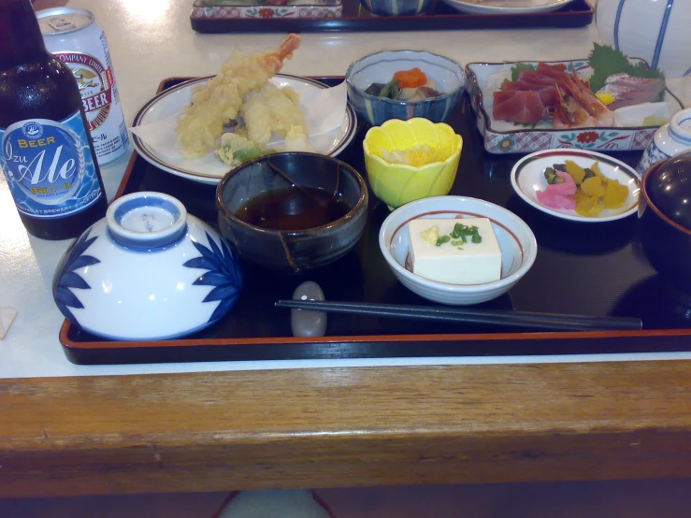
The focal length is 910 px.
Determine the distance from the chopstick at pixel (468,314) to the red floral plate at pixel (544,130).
About 21.6cm
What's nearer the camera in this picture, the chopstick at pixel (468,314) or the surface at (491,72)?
The chopstick at pixel (468,314)
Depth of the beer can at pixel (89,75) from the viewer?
About 69.7cm
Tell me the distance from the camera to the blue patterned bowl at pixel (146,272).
About 57.8cm
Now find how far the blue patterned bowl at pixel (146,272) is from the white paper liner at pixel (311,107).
About 27.4cm
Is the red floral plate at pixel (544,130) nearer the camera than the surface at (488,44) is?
Yes
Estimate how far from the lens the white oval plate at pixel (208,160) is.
About 73.6cm
